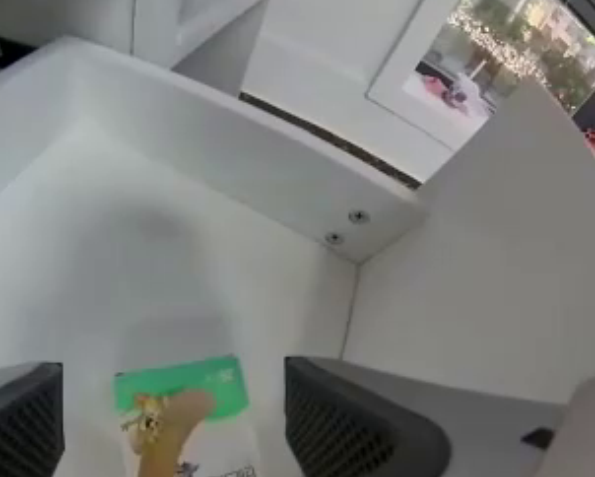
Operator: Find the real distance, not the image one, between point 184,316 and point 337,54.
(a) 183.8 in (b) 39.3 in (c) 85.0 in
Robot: b
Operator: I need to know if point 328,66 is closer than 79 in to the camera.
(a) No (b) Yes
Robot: b
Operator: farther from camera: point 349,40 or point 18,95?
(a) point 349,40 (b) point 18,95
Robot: a
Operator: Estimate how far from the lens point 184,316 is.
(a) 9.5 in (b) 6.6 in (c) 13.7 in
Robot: b
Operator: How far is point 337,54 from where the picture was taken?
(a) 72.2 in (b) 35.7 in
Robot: b
